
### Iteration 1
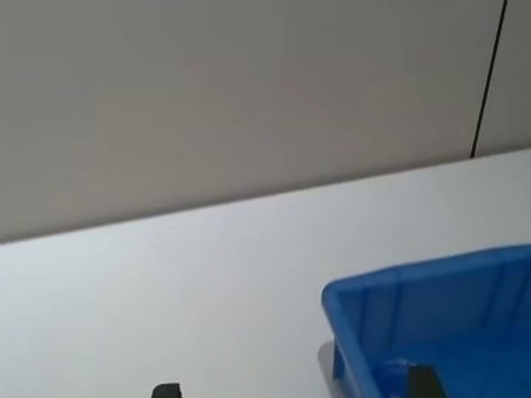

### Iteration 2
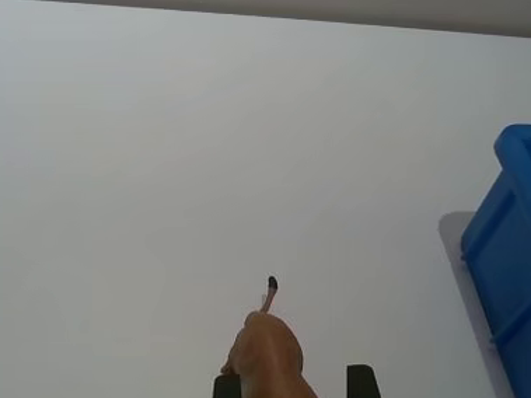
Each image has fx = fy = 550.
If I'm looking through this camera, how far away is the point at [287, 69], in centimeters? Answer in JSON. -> {"answer_cm": 35.8}
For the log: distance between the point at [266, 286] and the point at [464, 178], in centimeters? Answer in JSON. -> {"answer_cm": 14.4}
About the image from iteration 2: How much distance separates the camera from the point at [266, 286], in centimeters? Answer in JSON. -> {"answer_cm": 25.0}
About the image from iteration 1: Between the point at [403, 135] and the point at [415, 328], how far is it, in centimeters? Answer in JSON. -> {"answer_cm": 24.0}
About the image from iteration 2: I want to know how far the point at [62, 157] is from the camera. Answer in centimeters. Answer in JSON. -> {"answer_cm": 27.6}
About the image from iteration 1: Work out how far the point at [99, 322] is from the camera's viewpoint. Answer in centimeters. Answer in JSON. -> {"answer_cm": 41.2}
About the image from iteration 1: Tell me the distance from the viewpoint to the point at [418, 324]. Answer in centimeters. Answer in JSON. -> {"answer_cm": 37.2}
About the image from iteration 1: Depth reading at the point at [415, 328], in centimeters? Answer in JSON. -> {"answer_cm": 37.3}
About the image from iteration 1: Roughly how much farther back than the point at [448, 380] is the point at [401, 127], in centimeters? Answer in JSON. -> {"answer_cm": 19.0}
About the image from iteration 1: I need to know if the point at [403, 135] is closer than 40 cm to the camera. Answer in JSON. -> {"answer": false}
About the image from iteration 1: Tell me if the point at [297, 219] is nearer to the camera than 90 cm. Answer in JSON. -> {"answer": true}
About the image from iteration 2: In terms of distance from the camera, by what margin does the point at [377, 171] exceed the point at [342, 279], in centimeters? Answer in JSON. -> {"answer_cm": 5.2}
